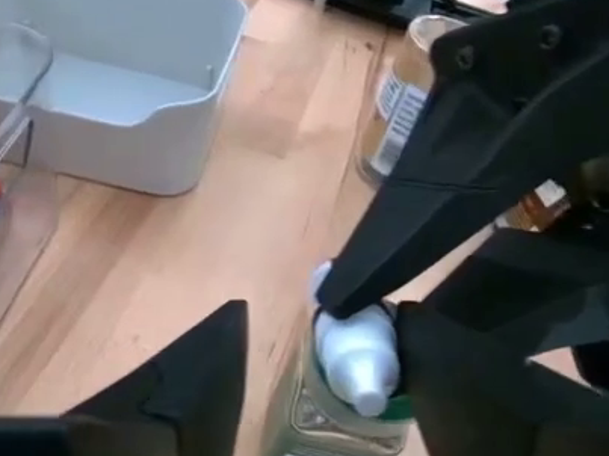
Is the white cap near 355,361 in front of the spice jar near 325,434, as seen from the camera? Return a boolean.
True

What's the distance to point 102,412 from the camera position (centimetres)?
I'd estimate 5.9 centimetres.

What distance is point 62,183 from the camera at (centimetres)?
I'd say 30.5 centimetres.

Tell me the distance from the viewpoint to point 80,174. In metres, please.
I'd say 0.304 metres.

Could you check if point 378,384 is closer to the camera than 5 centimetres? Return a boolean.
False

